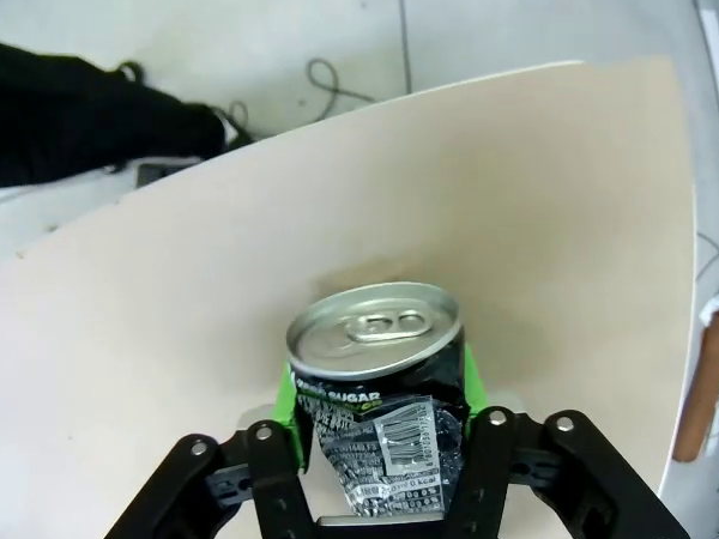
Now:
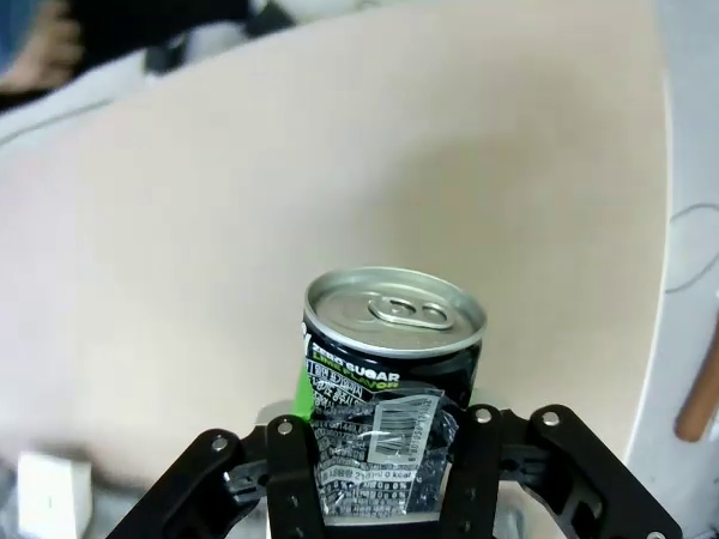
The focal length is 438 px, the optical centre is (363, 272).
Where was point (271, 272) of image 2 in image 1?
hidden
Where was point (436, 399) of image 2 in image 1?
moved
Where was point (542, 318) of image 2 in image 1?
hidden
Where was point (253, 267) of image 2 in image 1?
hidden
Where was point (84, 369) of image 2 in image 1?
[43, 521]
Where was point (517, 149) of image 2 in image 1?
[514, 302]
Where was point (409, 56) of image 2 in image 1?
[361, 197]
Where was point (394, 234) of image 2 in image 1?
hidden
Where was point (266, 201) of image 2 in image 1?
[198, 386]
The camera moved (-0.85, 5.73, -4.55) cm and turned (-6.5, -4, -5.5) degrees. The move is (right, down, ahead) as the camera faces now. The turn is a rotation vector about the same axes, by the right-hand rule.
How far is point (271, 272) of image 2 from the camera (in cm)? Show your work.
In image 1: hidden, so can't triangulate
Depth by eye ≈ 24.0 cm
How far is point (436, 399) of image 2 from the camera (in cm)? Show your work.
In image 1: it moved, so can't triangulate
Depth by eye ≈ 11.1 cm
